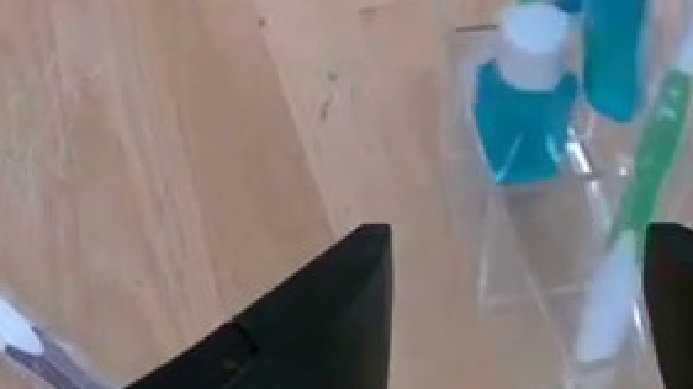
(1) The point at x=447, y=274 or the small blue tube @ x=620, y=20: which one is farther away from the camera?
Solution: the point at x=447, y=274
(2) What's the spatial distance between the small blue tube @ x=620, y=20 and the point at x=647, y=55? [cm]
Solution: 2 centimetres
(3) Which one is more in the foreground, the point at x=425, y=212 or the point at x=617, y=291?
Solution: the point at x=617, y=291
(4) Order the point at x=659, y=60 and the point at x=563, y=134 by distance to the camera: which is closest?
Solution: the point at x=659, y=60
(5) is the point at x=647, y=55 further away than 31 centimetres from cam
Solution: no
